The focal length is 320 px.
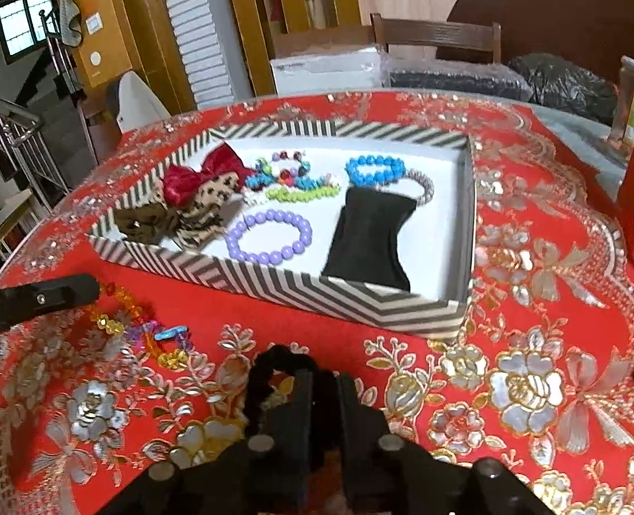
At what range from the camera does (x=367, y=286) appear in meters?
0.157

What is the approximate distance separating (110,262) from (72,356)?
110mm

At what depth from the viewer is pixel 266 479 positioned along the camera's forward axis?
0.200ft

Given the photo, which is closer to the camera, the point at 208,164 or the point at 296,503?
the point at 296,503

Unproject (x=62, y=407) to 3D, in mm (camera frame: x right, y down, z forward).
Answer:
(-192, 104, 163)

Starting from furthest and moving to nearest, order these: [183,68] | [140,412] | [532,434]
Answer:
[183,68], [140,412], [532,434]

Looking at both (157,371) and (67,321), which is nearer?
(157,371)

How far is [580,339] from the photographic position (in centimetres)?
14.9

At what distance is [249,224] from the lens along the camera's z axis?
0.878ft

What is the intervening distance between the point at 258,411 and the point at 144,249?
0.495 ft

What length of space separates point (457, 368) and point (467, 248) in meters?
0.078

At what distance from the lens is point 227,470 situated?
0.199 feet

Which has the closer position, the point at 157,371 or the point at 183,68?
the point at 157,371

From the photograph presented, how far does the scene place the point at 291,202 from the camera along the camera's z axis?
290mm

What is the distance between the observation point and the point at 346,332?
184mm

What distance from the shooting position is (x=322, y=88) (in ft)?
2.252

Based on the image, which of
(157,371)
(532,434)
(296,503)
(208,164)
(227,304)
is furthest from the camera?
(208,164)

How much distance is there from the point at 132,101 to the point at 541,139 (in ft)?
4.242

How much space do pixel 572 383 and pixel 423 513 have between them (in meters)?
0.156

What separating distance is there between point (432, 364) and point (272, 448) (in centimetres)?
11.8

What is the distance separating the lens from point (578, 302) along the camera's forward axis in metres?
0.169

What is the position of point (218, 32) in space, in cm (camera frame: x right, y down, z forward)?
(-36.7, -86.7, 95.8)

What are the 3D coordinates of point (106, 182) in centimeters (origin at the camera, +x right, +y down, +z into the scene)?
(-36.9, -14.4, 46.9)
